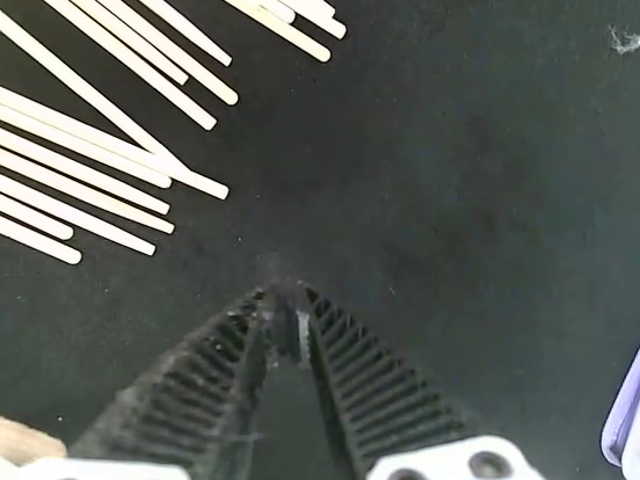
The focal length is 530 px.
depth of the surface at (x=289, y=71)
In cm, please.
23 cm.

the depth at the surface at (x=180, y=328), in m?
0.23 m.

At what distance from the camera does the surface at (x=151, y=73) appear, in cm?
21 cm.

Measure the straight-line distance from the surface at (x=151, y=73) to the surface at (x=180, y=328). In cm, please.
11 cm.

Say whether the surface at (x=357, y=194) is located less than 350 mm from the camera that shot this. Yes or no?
Yes.

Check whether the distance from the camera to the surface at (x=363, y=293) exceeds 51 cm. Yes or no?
No.

